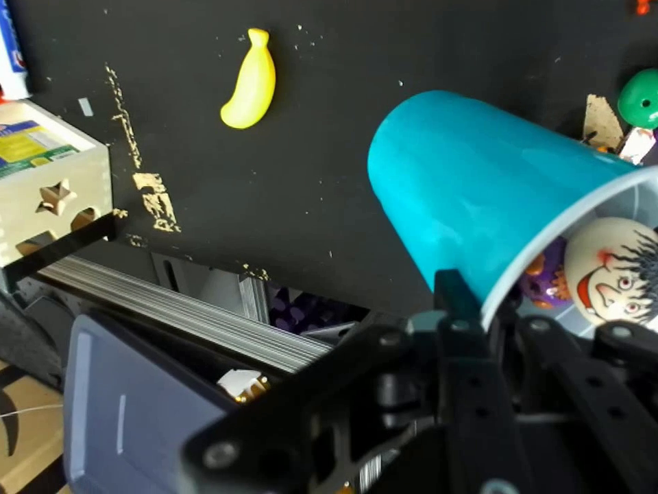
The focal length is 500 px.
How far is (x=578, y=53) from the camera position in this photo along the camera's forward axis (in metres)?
0.310

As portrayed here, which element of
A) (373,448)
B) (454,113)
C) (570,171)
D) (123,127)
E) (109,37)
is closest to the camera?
(373,448)

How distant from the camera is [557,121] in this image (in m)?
0.337

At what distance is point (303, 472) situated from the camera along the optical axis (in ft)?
0.286

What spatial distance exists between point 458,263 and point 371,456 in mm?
67

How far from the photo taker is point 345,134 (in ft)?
1.429

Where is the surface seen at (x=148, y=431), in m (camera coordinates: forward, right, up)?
(0.678, -0.233, -0.240)

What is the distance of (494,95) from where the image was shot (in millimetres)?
351

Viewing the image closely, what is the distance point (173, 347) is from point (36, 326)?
356 millimetres

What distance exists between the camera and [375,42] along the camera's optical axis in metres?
0.379

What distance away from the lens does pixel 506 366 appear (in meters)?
0.123

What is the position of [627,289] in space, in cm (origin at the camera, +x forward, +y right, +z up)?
(15.4, 9.6, -1.4)

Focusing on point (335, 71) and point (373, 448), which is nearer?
point (373, 448)

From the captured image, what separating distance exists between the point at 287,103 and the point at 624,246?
1.133ft

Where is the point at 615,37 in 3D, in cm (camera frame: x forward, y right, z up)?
(29.5, 17.5, 12.8)

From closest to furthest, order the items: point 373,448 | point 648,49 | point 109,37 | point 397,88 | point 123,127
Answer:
point 373,448 → point 648,49 → point 397,88 → point 109,37 → point 123,127

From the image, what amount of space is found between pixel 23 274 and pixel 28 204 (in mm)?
112

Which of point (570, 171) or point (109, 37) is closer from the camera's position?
point (570, 171)

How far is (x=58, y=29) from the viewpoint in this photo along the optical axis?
568 mm

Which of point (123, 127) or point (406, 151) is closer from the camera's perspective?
point (406, 151)

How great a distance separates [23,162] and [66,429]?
0.412 meters

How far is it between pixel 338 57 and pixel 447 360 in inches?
13.60

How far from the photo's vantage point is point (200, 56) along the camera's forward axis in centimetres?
47.7
